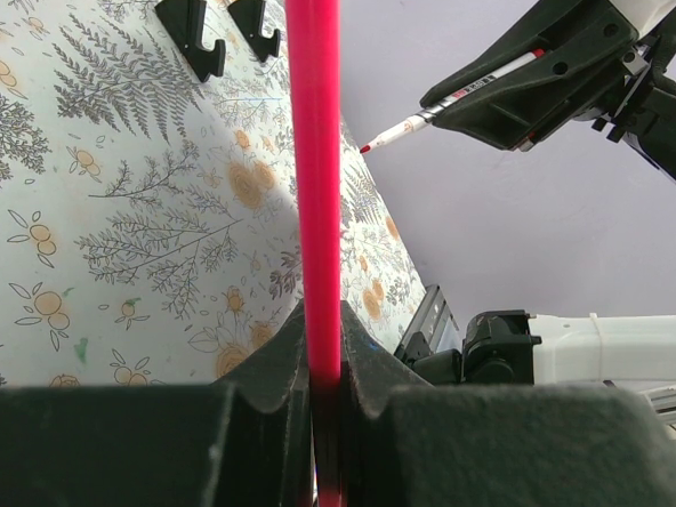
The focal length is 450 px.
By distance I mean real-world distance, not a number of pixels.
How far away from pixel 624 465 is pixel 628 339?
0.480 m

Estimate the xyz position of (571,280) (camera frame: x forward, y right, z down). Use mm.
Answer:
(737, 384, 44)

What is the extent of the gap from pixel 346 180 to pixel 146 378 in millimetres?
439

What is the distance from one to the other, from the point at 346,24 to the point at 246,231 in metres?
0.524

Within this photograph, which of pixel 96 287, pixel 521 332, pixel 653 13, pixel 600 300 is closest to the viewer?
pixel 96 287

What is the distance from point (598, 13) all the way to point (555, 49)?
0.108ft

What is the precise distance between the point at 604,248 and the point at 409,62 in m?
0.430

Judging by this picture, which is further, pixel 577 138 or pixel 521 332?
pixel 577 138

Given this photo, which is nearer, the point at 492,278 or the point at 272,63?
the point at 272,63

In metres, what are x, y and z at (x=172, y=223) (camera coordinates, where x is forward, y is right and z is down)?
(0.301, -0.112, -0.021)

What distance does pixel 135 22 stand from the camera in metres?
0.349

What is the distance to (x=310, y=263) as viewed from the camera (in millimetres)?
75

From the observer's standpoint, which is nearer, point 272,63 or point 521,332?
point 521,332

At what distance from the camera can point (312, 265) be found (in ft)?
0.247

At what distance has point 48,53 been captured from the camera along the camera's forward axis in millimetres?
265

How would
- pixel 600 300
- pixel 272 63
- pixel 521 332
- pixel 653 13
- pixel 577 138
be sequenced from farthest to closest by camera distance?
pixel 600 300
pixel 577 138
pixel 272 63
pixel 521 332
pixel 653 13

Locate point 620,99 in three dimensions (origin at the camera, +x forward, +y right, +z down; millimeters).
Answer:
(354, 224, -122)

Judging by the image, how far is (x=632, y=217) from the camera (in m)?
0.682

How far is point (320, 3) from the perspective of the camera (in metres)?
0.056

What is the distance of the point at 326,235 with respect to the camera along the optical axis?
0.072m

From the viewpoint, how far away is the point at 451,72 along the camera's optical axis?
0.709 metres

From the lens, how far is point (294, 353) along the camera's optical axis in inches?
3.79

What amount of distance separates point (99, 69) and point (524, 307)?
712 mm
